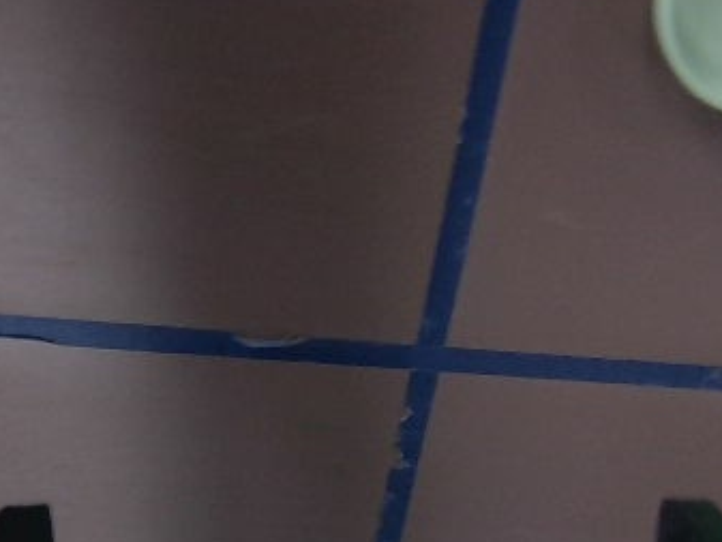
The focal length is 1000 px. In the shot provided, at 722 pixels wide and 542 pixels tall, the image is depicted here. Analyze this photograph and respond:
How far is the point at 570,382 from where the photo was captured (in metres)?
0.346

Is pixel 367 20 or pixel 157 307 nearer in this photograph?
pixel 367 20

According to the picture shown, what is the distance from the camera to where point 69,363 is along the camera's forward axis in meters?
0.316

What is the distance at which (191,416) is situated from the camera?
33.2 centimetres

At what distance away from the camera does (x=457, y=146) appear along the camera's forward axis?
11.77 inches

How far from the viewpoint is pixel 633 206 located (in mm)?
316

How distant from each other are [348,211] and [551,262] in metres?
0.068

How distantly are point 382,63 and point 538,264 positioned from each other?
84 mm

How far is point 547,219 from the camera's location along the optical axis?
31.4cm

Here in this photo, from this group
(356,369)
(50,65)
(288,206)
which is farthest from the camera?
(356,369)

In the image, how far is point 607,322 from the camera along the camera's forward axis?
33.6 centimetres

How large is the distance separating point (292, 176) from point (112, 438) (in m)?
0.111

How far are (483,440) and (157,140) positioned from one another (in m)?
0.155

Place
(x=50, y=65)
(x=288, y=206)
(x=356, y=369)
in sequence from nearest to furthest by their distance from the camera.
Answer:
(x=50, y=65), (x=288, y=206), (x=356, y=369)

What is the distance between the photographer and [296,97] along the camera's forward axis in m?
0.285

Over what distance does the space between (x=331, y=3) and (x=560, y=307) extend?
0.125 meters

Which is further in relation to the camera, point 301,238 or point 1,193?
point 301,238

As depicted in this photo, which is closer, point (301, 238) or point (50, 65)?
point (50, 65)

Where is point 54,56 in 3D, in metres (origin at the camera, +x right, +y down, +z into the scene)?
(-0.084, -0.059, 0.270)

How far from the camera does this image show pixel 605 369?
0.345m

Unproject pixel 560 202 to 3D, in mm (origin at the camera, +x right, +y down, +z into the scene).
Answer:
(61, -21, 313)

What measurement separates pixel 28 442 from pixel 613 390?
19.9cm

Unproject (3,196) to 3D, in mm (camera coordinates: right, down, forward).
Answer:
(-105, -22, 287)
